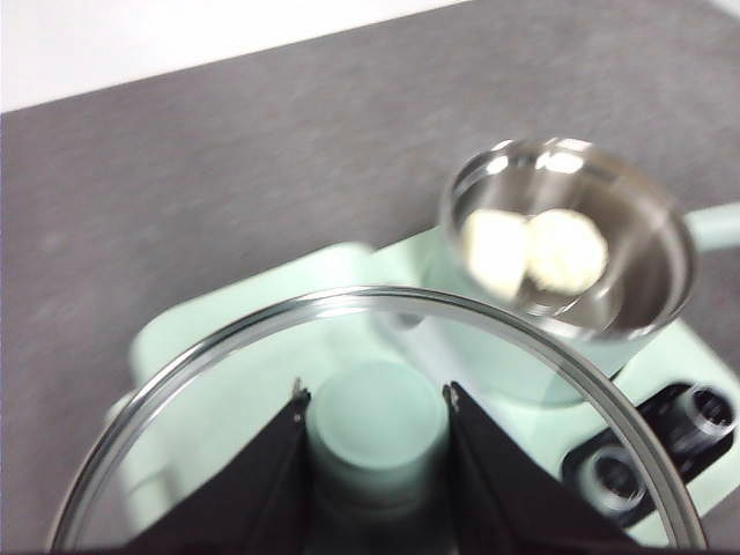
- estimated 3D distance, pixel (235, 345) to pixel (379, 507): 8.8 cm.
- viewer distance to pixel (503, 453): 8.8 cm.
- pixel (657, 162) range from camera: 58.7 cm.
- pixel (235, 345) distance to camera: 16.7 cm.
